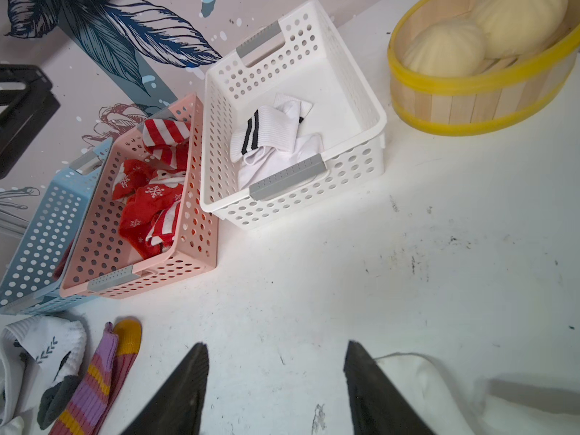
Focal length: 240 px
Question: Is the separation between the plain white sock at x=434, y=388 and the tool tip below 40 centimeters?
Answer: Yes.

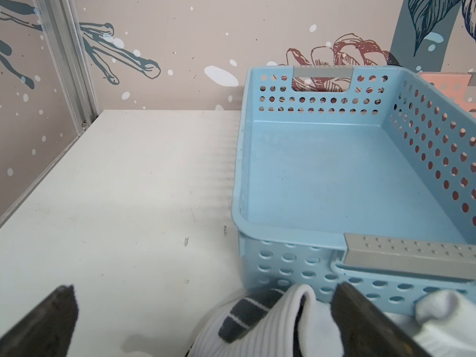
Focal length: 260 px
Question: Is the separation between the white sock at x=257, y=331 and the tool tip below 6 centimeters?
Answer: No.

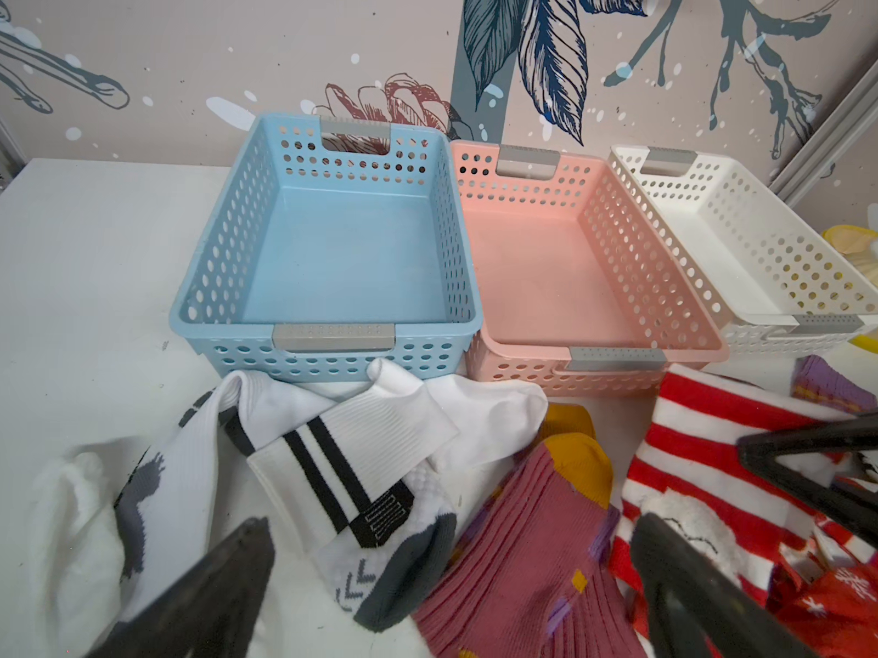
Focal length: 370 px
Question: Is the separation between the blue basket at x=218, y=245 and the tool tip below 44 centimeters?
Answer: Yes.

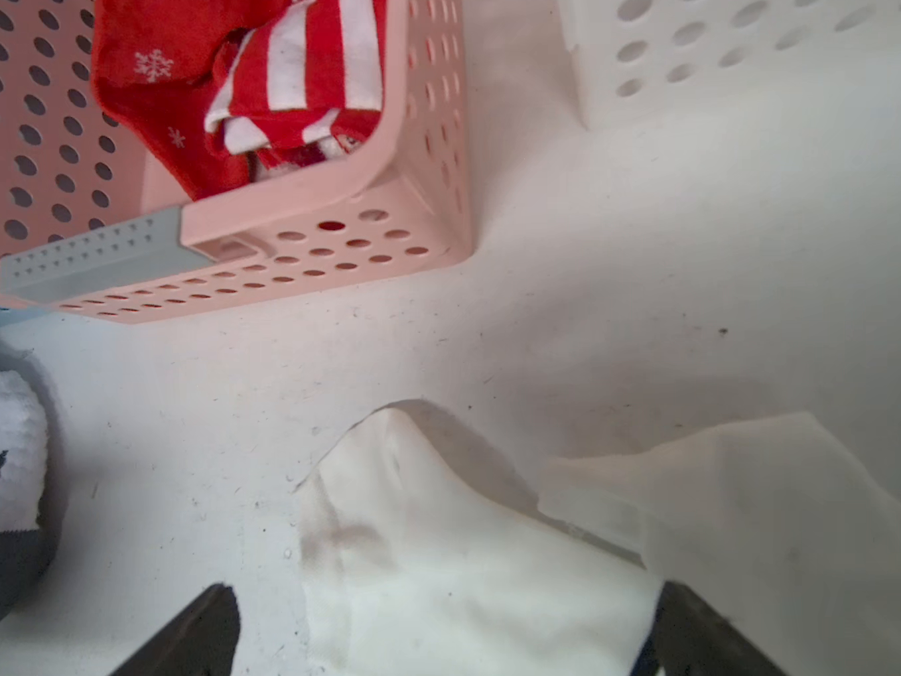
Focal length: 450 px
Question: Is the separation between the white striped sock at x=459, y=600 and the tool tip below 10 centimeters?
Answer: Yes.

